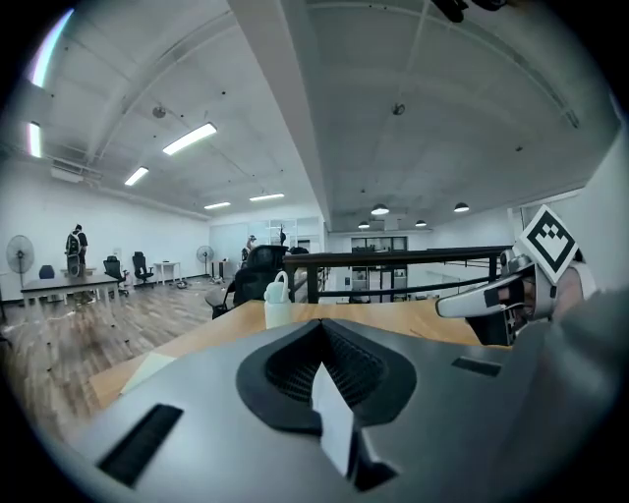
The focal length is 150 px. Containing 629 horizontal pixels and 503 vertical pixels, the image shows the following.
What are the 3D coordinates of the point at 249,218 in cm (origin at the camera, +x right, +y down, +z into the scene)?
(-249.6, -115.0, 530.1)

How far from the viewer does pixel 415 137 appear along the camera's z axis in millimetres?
2454

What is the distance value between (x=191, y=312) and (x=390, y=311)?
2.977 metres

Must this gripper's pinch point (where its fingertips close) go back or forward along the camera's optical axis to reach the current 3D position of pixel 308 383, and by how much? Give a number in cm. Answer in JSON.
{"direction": "back", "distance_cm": 2.9}

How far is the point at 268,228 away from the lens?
5293 millimetres

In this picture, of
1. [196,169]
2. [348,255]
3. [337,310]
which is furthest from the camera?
[196,169]

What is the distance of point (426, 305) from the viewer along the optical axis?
1.994 feet

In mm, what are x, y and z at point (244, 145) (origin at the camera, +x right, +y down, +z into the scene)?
(-1631, -2380, 2832)

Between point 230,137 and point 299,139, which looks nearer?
point 299,139

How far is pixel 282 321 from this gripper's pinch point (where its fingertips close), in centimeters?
35.1

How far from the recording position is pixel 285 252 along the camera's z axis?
100.2cm

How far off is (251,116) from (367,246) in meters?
5.269

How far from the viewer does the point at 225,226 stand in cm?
520.1

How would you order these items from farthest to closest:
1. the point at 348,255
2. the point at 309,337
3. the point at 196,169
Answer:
the point at 196,169 > the point at 348,255 > the point at 309,337

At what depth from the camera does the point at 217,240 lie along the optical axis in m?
5.113

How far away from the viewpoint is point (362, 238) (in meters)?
5.589

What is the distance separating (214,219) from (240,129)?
3.970 meters

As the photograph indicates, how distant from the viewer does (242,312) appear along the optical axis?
612 mm

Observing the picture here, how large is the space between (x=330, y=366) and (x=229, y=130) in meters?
3.734

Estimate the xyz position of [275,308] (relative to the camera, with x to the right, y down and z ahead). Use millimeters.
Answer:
(-113, 174, 403)

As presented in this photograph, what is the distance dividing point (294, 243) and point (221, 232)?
9.463 feet

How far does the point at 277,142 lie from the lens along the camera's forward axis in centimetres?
300.7

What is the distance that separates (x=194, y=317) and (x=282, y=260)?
85.54 inches

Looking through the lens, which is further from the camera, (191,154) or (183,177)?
(183,177)

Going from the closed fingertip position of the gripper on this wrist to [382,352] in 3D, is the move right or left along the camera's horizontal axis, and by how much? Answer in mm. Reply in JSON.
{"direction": "right", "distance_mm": 25}

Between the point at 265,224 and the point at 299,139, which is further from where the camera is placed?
the point at 265,224

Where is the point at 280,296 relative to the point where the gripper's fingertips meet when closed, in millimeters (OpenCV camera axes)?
(-107, 83, 301)
